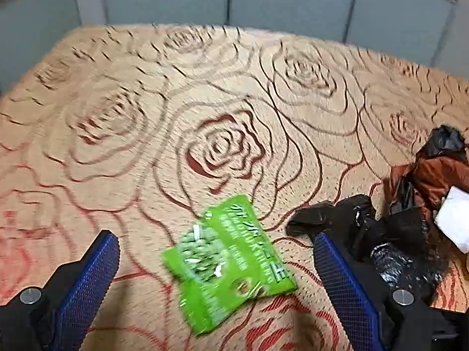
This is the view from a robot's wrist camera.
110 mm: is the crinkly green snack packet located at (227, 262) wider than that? No.
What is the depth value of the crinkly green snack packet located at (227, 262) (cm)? 13.7 cm.
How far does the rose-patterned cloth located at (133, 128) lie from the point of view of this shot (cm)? 22.6 cm.
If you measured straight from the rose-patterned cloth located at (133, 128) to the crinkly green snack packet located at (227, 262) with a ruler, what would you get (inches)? 5.2 in.
